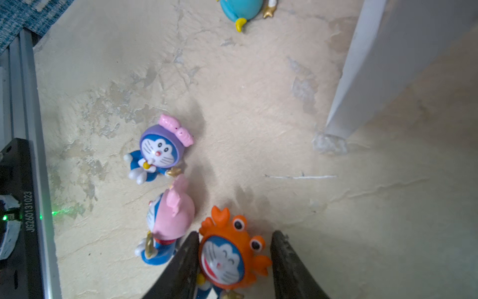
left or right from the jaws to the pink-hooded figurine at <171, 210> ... left
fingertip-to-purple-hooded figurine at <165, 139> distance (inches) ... 3
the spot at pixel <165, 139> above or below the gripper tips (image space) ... above
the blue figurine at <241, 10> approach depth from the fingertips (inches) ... 4
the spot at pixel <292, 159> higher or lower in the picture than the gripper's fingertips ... higher
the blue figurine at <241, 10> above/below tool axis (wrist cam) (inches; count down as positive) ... -5
